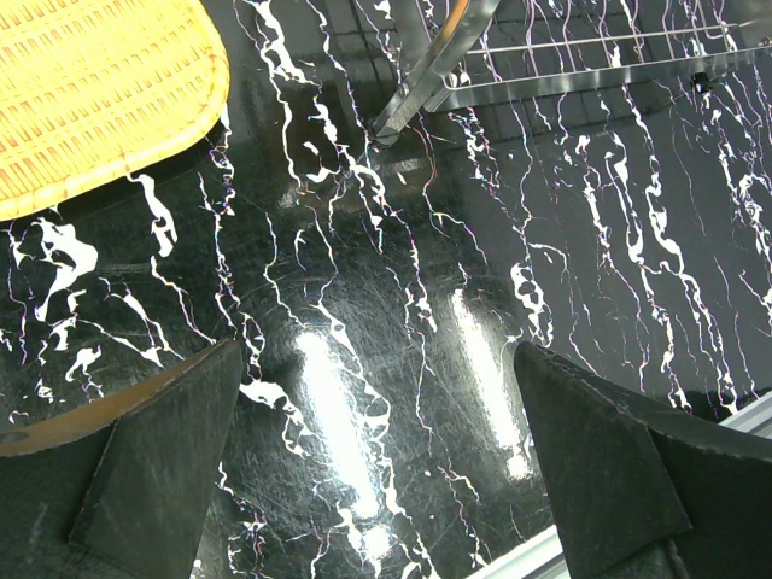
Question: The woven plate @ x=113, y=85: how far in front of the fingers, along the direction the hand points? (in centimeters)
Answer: 19.3 centimeters or so.

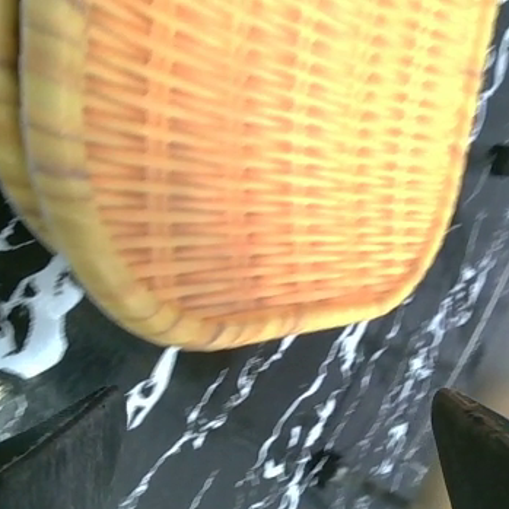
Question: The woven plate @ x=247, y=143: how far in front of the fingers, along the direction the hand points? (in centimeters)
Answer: 7.2 centimeters or so.

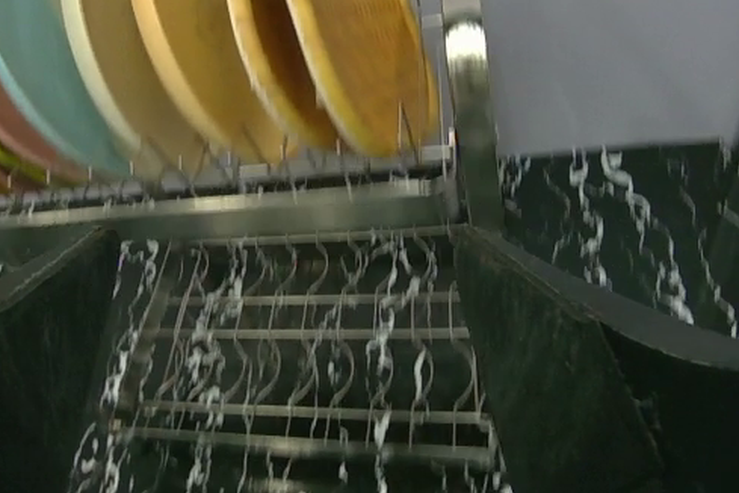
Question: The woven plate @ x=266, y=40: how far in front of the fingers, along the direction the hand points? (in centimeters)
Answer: 13.2 centimeters or so.

